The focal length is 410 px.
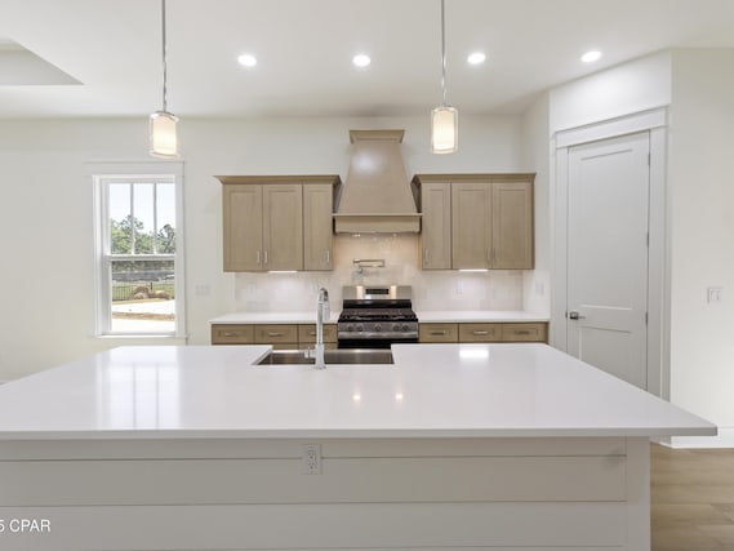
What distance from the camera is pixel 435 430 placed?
1.21m

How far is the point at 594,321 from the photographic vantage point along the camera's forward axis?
3429mm

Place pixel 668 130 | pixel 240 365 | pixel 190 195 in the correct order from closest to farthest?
pixel 240 365, pixel 668 130, pixel 190 195

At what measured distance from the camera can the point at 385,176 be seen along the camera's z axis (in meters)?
4.00

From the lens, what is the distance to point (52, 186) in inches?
172

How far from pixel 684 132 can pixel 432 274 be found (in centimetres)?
235

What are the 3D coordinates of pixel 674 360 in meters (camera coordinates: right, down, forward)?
(2.26, 0.63, 3.02)

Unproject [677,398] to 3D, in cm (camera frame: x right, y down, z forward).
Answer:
(229, 90, 302)

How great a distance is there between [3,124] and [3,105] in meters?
0.52

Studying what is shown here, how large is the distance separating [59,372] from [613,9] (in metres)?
3.64

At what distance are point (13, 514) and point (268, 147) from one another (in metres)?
3.65

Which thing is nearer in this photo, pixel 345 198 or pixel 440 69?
pixel 440 69

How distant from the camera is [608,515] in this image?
1407mm

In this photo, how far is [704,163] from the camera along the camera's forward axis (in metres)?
2.99

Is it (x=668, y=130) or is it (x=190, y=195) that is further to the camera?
(x=190, y=195)

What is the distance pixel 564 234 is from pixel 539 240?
324 millimetres

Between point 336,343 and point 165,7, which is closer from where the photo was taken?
point 165,7

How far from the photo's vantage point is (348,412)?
1339 mm

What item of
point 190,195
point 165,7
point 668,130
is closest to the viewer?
point 165,7

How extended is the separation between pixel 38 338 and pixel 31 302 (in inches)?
15.3

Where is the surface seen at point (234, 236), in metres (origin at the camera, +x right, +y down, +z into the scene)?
(-1.27, -0.37, 3.97)

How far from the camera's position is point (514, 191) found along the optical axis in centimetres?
399

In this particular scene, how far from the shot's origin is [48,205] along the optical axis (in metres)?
4.38
